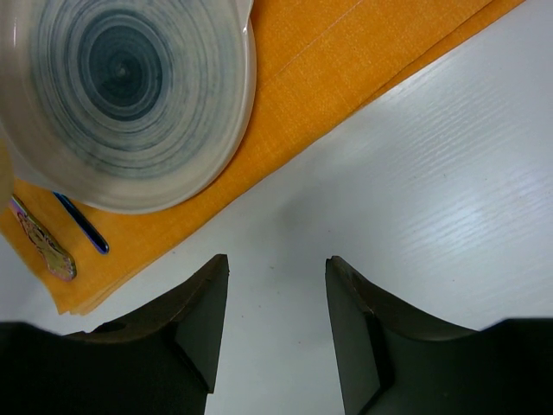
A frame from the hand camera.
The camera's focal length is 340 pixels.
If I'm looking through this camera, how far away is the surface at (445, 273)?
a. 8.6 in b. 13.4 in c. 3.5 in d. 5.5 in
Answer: a
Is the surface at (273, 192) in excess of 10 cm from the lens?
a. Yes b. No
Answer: a
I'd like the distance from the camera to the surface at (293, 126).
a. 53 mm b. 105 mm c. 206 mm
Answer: c
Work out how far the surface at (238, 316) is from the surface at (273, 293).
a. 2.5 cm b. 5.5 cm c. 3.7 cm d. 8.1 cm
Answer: c
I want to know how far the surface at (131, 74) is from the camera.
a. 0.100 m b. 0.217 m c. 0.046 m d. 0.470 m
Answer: b
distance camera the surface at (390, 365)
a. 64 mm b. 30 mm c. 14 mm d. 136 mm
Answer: a
